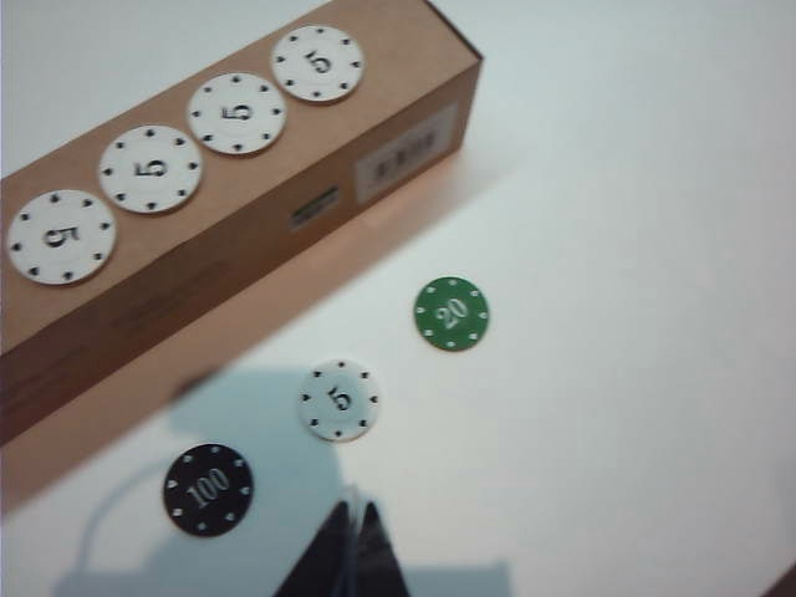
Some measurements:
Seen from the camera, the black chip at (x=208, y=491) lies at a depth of 25 cm.
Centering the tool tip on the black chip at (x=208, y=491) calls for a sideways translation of 8 cm left.
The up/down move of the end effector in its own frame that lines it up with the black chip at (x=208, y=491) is 12 cm down.
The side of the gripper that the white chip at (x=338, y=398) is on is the left.
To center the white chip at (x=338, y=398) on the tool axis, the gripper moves 3 cm left and 9 cm down.
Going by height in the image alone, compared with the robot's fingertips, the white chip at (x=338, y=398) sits higher.
